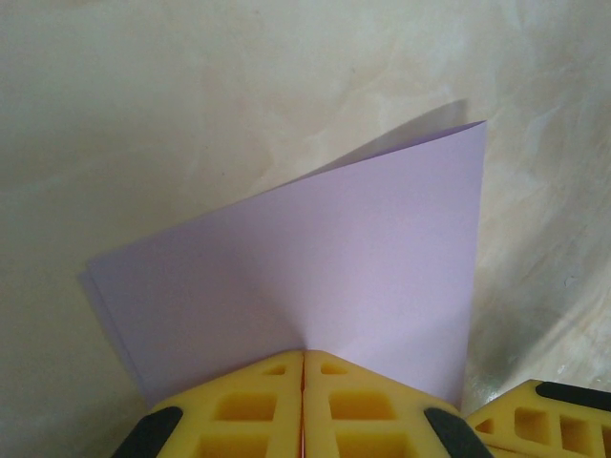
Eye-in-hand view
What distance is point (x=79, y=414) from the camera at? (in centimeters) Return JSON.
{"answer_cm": 6.5}
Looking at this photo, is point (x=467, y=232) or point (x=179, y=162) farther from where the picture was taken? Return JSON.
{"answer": "point (x=467, y=232)"}
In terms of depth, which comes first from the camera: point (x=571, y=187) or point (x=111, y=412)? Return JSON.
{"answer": "point (x=111, y=412)"}
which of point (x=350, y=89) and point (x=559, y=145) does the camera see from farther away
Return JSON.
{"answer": "point (x=559, y=145)"}
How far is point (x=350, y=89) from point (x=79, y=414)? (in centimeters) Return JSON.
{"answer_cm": 8.0}
